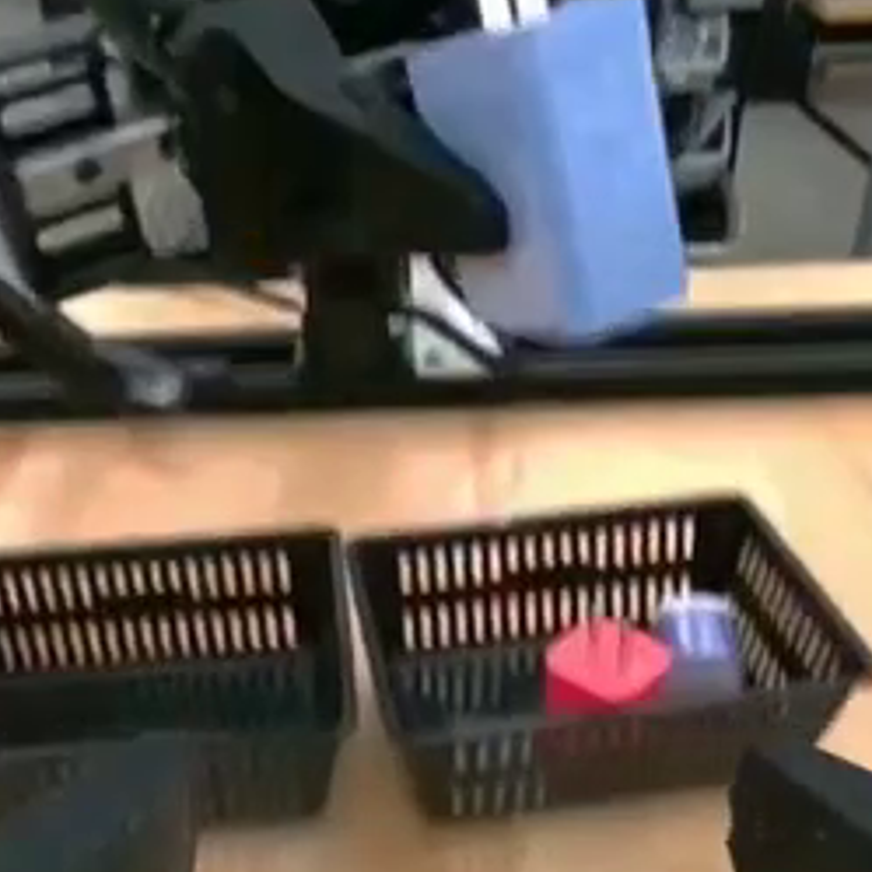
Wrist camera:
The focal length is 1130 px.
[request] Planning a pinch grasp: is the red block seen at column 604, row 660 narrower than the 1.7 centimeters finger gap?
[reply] nope
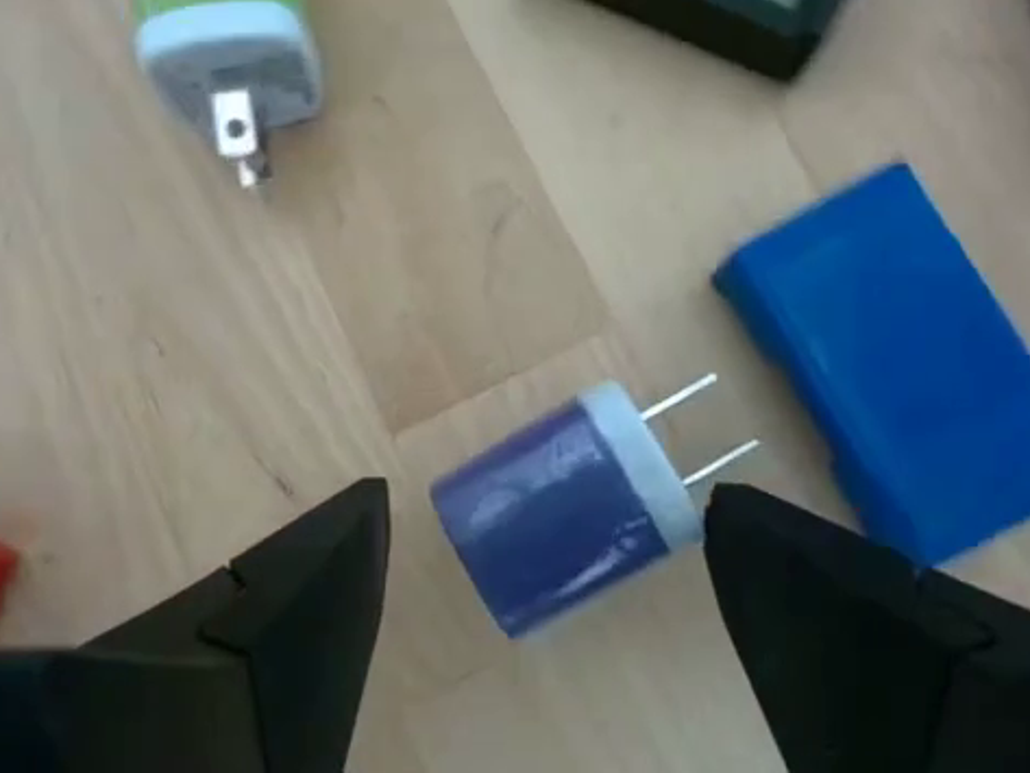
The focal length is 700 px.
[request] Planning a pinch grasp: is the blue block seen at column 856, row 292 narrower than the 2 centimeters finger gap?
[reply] nope
